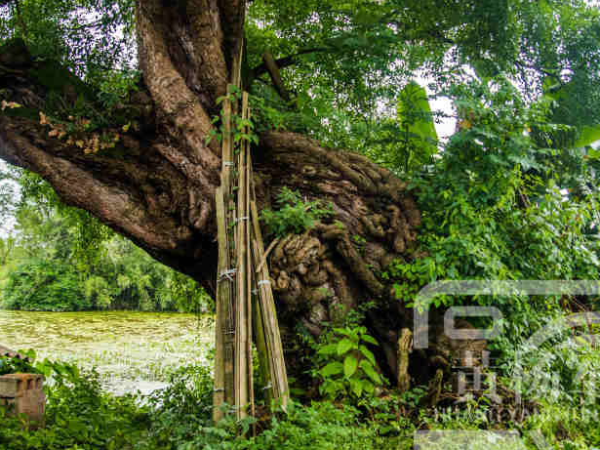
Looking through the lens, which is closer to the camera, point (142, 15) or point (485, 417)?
point (485, 417)

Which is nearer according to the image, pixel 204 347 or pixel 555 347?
pixel 555 347

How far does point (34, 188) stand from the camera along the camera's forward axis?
9.01 meters

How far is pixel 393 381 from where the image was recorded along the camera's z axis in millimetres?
4907

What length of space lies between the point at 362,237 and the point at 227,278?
1.41 m

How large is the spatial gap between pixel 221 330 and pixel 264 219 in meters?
1.13

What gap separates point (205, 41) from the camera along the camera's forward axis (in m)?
5.45

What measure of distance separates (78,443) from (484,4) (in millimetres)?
5949

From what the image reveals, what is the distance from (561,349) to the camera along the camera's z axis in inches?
186

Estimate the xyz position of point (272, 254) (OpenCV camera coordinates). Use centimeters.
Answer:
(-24, 25, 489)

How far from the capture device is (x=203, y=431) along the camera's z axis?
4206 millimetres

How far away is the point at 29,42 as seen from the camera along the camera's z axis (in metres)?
6.39

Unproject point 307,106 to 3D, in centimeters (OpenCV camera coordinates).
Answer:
(8, -134, 639)

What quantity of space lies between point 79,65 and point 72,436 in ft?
13.6

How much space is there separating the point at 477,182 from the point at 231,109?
7.65 feet

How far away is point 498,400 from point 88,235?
7.05 meters

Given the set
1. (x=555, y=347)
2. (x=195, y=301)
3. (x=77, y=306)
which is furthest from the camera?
(x=77, y=306)

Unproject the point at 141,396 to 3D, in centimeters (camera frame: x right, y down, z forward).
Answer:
(-191, 206, 696)

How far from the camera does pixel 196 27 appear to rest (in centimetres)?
541

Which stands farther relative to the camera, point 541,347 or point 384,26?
point 384,26

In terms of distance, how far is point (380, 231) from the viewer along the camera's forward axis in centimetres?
523

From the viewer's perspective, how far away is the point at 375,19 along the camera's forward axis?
23.7 feet

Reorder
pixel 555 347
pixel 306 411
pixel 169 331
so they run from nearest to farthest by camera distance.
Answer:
pixel 306 411
pixel 555 347
pixel 169 331
